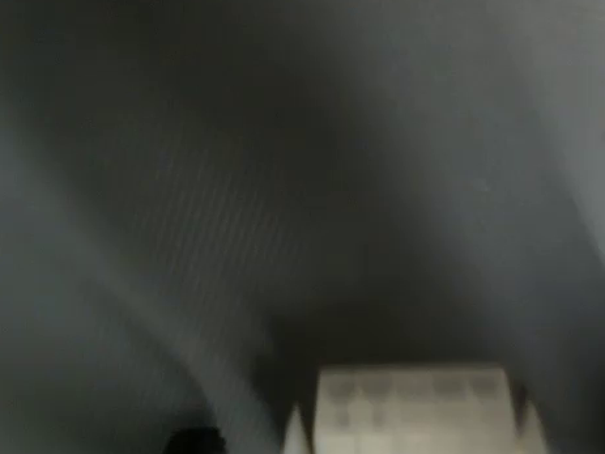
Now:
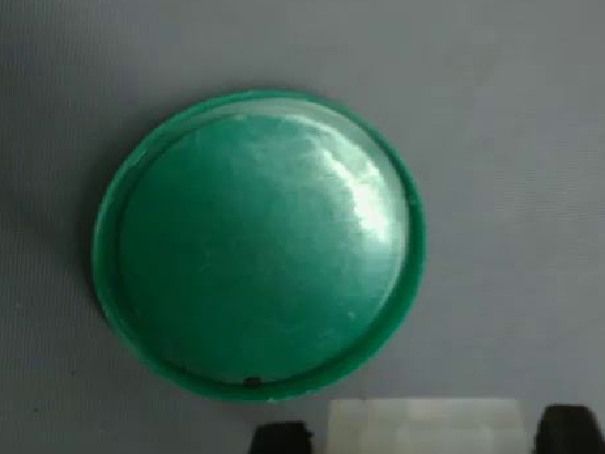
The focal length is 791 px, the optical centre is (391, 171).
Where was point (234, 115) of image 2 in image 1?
out of view
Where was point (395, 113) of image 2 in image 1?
out of view
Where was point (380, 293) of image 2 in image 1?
out of view
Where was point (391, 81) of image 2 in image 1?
out of view
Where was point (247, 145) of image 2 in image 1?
out of view
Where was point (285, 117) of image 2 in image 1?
out of view
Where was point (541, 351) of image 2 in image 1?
out of view
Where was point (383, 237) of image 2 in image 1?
out of view
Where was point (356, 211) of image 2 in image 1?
out of view
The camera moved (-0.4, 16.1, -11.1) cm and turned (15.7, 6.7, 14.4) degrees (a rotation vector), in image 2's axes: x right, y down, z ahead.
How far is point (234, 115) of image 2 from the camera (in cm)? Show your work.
In image 1: out of view, so can't triangulate
Estimated depth ≈ 21.1 cm
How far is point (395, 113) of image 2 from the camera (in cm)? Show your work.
In image 1: out of view, so can't triangulate
Estimated depth ≈ 22.5 cm
